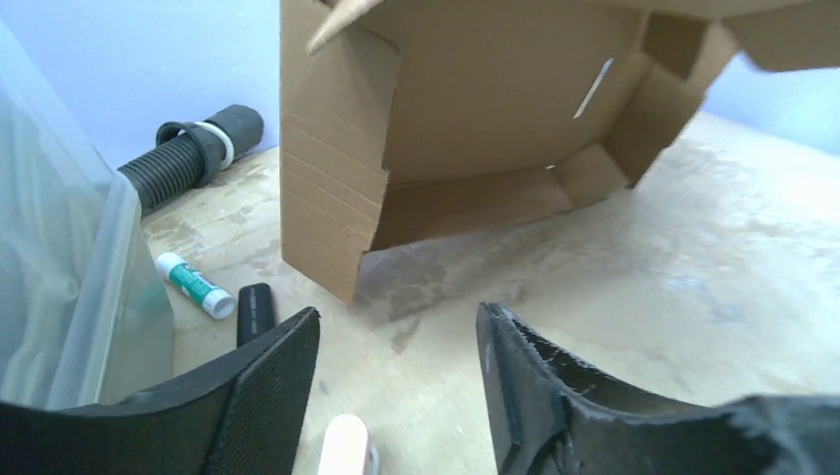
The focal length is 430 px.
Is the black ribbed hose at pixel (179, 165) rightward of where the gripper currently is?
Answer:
No.
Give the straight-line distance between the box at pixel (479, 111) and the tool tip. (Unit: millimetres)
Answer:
223mm.
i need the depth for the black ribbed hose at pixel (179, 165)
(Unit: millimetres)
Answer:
425mm.
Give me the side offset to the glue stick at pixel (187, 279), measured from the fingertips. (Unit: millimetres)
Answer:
177mm left.
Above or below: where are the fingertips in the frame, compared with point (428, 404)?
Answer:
Above.
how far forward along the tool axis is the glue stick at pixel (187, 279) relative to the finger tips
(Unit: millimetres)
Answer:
116mm.
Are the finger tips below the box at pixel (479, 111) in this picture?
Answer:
Yes.
